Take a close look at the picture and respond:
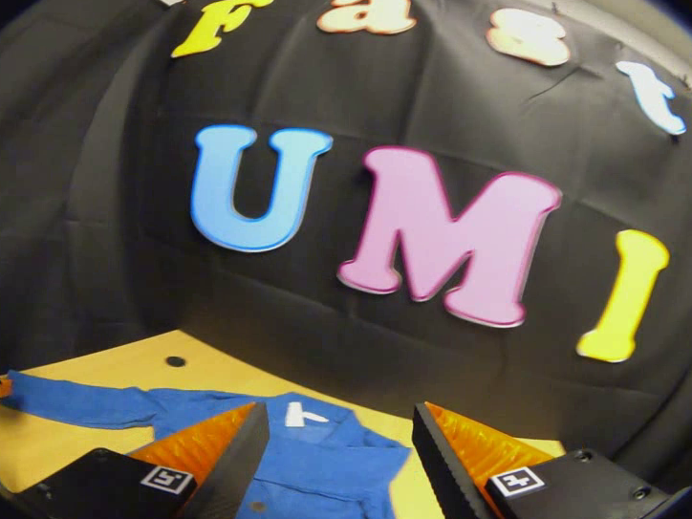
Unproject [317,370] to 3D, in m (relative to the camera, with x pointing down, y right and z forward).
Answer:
(0.267, -0.059, 0.608)

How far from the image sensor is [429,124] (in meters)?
0.481

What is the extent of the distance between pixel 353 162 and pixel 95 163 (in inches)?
25.72

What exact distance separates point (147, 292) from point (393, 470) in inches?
29.15

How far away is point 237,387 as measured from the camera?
55.8 centimetres

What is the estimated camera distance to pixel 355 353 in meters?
0.574

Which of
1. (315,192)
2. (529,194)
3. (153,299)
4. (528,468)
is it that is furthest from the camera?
(153,299)

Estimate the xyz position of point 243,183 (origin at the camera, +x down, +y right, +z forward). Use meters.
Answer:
(-0.182, -0.214, 0.599)

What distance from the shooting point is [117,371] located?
0.451 meters

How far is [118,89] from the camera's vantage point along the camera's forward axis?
0.492 metres

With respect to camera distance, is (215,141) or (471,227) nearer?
(471,227)

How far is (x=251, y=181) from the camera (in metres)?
0.594

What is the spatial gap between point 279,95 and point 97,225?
57.9 centimetres

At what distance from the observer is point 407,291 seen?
52.3cm

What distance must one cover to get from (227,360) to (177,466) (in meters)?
0.656

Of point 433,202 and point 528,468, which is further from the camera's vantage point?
point 433,202

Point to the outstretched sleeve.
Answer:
[89, 402]

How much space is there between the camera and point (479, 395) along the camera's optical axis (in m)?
0.508
